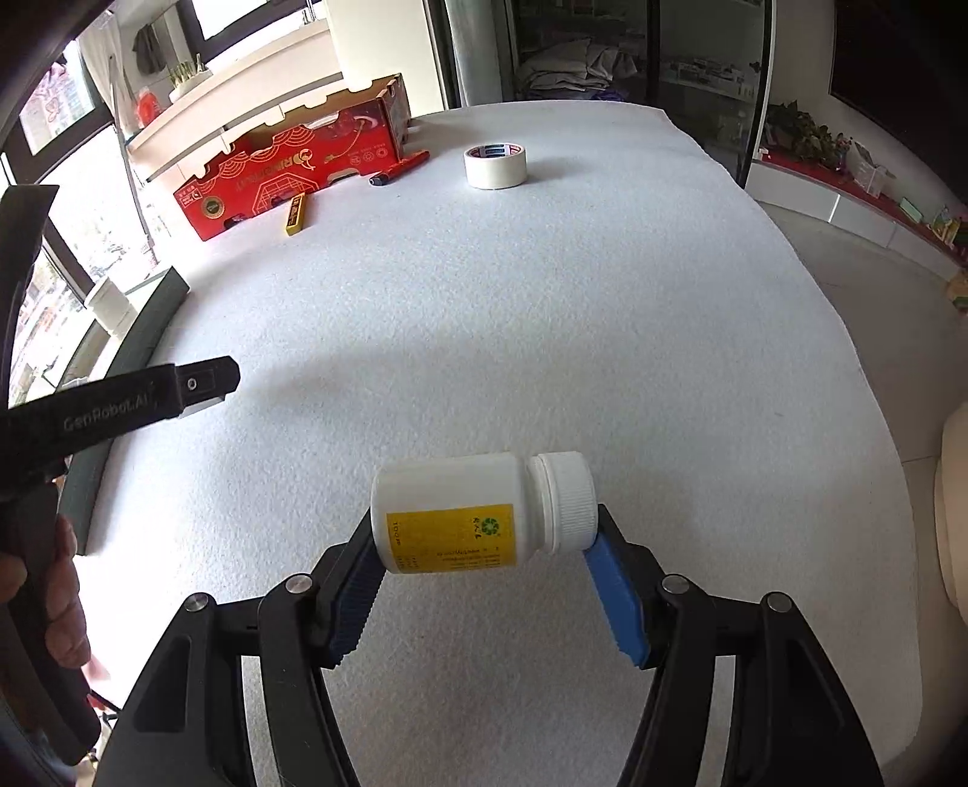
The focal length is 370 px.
Smaller in real life: the yellow label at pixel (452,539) or the white bottle?
The yellow label.
To put the white bottle at the small tape roll, which way in the frame must it move? Answer with up or down.
Up.
Using the white bottle as the baseline, is the red fruit box at pixel (357,129) closer to the camera or farther from it?
Farther.
Relative to the photo, should the yellow label be pushed down or up so it arrives at the red fruit box at pixel (357,129)?
Up.
to bring the yellow label to the small tape roll, closer to camera or farther from camera?
Farther.
